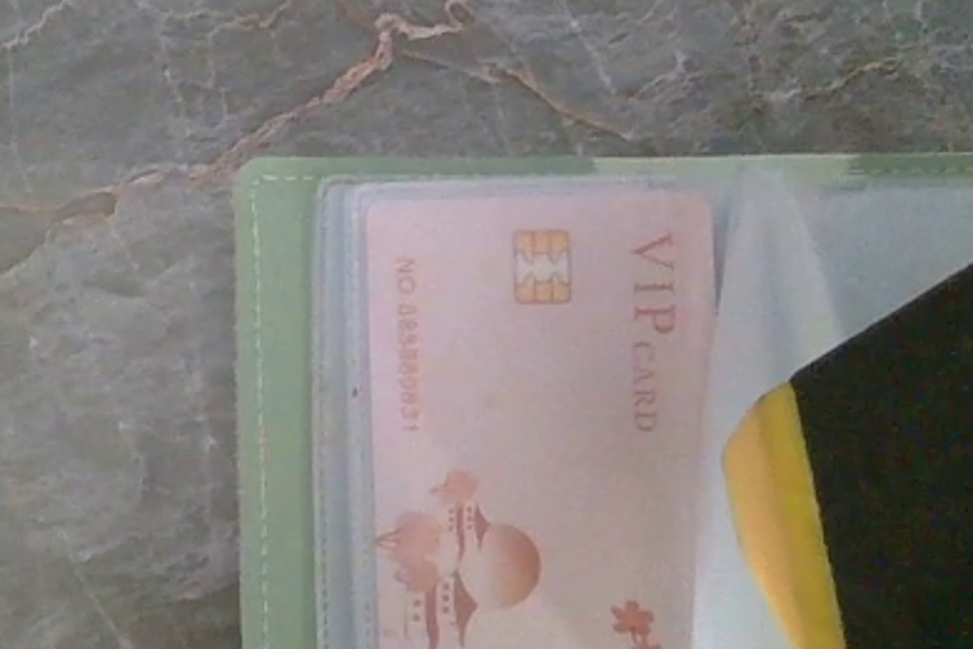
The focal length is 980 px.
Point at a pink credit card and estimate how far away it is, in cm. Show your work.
Location: (537, 323)
Edges: (372, 486), (697, 486)
Apparent size = 697 - 372 = 325 px
Real size ≈ 5.0 cm
Distance = focal length × real size / apparent size = 980 × 5.0 / 325 = 15.1 cm
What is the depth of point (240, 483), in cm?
15.6
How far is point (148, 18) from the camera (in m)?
0.167
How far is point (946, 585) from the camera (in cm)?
8.8
